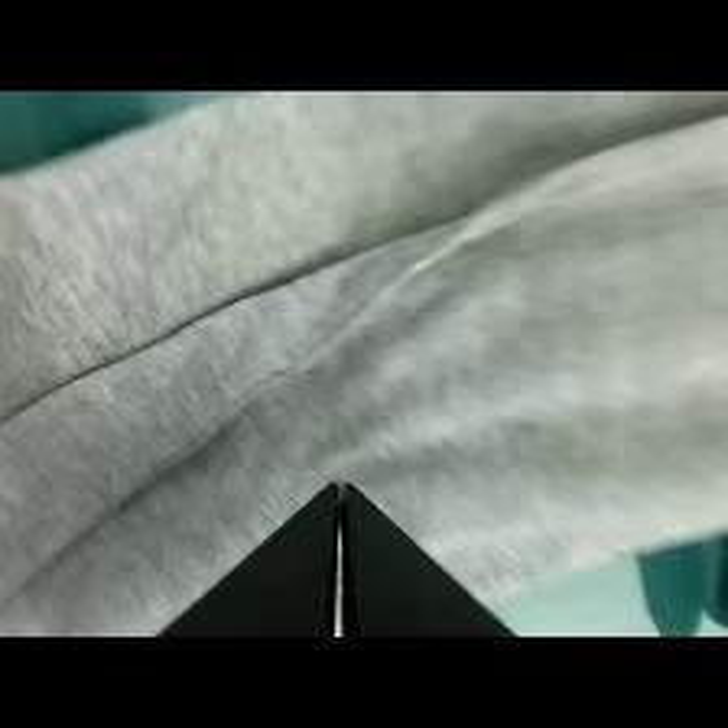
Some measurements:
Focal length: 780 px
**How far does pixel (128,131) lie from the point of view of this shot in centimeters?**
The depth is 16.4 centimeters.

**Depth reading at pixel (141,128) in centimeters?**
The camera is 16.6 centimeters from pixel (141,128).

**At what distance from the camera does pixel (34,219) appear in centimeters?**
Somewhere near 15.1 centimeters.

**What's the range from the camera to pixel (56,125) in centimeters?**
That's 15.3 centimeters.

**What's the camera's distance to pixel (53,173) in centimeters?**
Depth: 15.3 centimeters.

**I'd like the distance from the camera to pixel (56,144). Report lengths in centimeters.**
15.4 centimeters, roughly.

**Next, the distance between pixel (53,173) and pixel (141,128). Report lengths in centimeters.**
Estimated: 2.3 centimeters.

